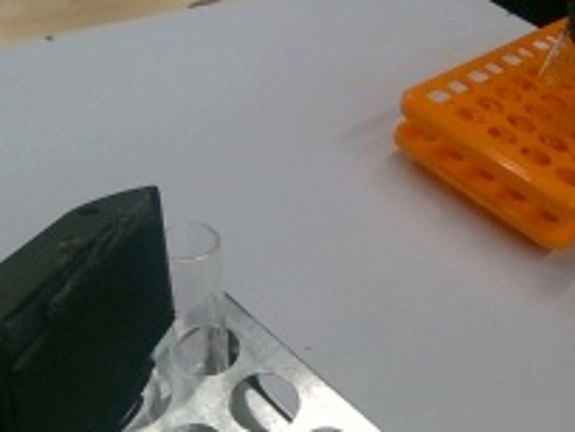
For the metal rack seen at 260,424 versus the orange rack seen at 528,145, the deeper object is the orange rack.
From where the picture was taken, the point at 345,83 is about 44 centimetres away.
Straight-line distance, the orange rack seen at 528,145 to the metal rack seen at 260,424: 23 centimetres.
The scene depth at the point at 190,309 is 17 centimetres.
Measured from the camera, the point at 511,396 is 26 centimetres away.
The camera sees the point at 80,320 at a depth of 8 centimetres.
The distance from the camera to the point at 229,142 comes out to 37 centimetres.
